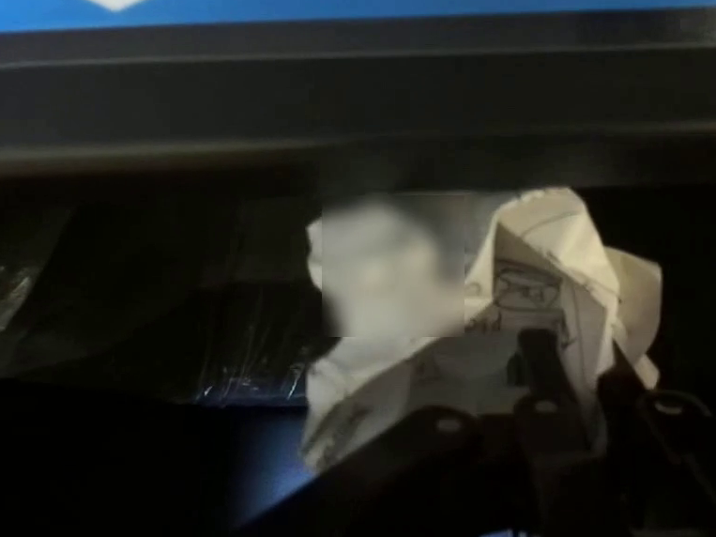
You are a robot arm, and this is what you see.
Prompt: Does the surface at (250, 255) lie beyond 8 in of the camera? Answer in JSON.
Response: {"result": true}

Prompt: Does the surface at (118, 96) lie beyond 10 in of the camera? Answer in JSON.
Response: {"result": false}

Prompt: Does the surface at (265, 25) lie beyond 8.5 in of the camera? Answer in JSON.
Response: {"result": false}

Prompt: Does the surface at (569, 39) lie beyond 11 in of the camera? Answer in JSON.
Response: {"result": false}

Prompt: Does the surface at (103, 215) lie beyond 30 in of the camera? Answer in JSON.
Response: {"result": false}

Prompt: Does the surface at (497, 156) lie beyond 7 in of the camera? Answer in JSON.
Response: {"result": false}

